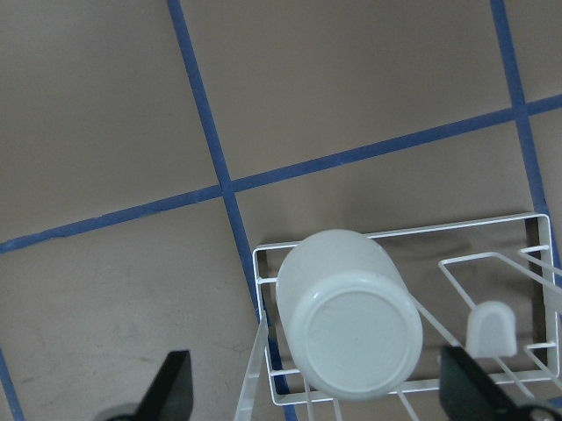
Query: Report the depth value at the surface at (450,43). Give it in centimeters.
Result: ~30.9cm
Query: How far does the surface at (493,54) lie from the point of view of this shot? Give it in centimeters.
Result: ~30.7cm
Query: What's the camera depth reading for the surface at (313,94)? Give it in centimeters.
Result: ~31.9cm
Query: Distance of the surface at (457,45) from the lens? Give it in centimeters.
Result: ~30.8cm
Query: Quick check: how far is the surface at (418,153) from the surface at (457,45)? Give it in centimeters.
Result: ~8.6cm
